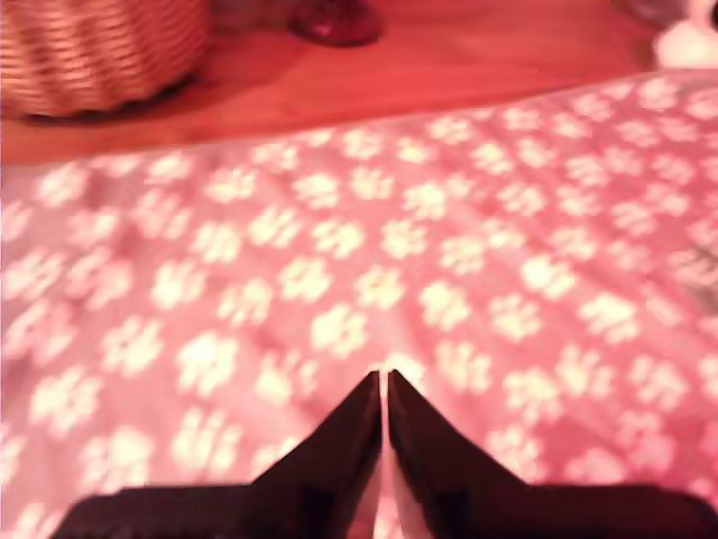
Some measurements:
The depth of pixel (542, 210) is 0.37 metres.
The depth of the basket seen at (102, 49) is 0.33 metres.
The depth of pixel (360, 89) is 0.44 metres.
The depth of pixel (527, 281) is 0.33 metres.
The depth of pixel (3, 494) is 0.23 metres.
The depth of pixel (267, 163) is 0.37 metres.
